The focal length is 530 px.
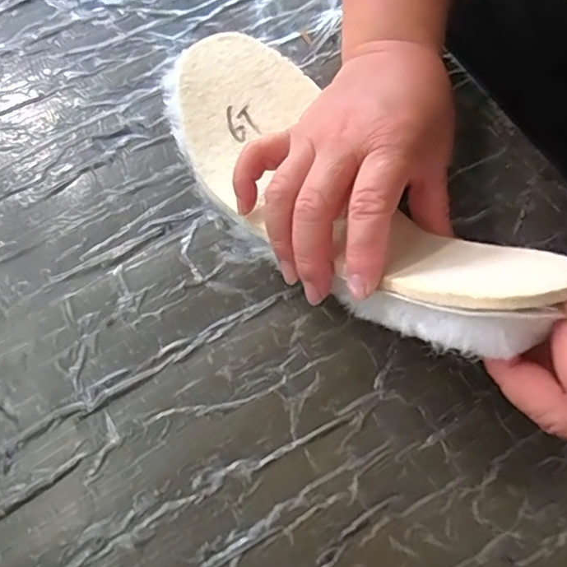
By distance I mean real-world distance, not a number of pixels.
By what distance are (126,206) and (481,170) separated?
8.93 inches

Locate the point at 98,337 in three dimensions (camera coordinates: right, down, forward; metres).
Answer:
(-0.106, 0.030, 0.301)

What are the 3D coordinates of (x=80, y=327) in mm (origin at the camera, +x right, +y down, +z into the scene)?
(-117, 25, 301)

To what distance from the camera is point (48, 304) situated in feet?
1.00

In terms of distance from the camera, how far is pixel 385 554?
0.28 m

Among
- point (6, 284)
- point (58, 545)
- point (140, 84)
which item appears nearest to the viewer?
point (58, 545)

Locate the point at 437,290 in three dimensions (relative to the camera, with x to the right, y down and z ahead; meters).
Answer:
(0.064, 0.002, 0.227)

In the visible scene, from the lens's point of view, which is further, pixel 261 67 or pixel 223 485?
pixel 261 67

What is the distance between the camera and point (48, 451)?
28.1 centimetres

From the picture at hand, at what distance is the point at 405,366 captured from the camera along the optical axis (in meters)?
0.30

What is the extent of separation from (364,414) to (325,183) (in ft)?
0.43

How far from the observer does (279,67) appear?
33.6cm

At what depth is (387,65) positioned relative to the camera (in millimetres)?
274

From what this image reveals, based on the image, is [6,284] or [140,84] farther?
[140,84]

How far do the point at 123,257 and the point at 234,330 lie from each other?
3.20 inches

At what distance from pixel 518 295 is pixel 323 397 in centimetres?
12.5

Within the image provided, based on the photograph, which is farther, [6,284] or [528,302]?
[6,284]

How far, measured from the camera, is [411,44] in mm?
279

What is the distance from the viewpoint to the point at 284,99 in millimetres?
330

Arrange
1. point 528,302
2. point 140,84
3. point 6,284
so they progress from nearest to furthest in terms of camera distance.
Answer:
point 528,302 < point 6,284 < point 140,84

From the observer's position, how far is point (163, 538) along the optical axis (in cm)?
27.2

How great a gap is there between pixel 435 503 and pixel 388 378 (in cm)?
6.6

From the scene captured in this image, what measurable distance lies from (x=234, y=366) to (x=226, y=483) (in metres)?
0.06
